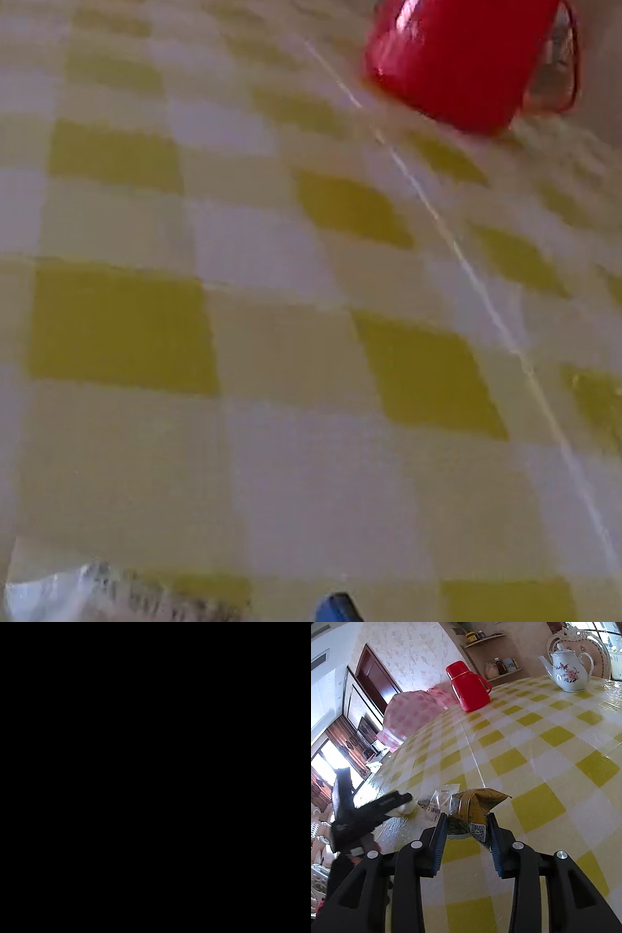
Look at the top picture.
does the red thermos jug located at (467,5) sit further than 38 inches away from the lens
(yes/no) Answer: No
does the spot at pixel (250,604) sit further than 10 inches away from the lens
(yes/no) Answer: No
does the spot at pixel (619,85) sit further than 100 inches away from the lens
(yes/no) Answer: No
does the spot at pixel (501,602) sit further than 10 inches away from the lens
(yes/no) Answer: No
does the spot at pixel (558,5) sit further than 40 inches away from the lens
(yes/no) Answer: No
